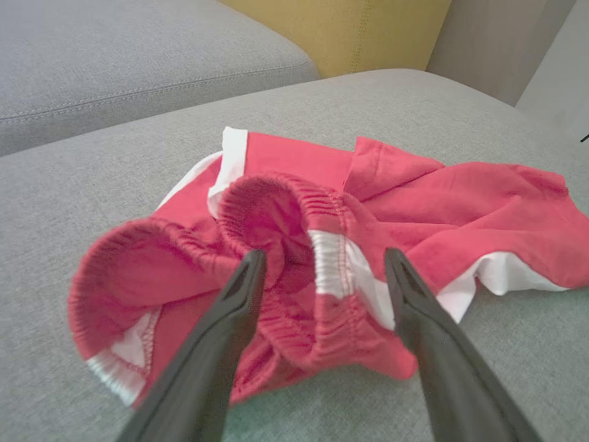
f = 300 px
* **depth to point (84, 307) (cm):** 11.5
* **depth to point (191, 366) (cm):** 6.6
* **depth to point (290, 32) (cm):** 67.1
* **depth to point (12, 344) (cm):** 13.2
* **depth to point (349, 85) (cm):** 41.9
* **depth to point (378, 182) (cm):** 18.4
